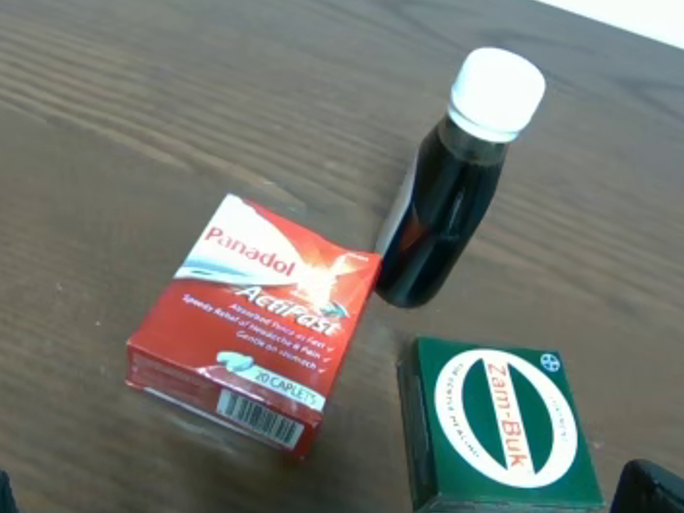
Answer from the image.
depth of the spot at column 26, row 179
roughly 11.1 inches
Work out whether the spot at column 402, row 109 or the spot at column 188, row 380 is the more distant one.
the spot at column 402, row 109
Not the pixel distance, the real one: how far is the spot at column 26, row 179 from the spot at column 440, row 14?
roughly 13.6 inches
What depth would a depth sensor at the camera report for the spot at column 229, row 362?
roughly 8.4 inches
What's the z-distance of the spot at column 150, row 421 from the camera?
roughly 8.8 inches
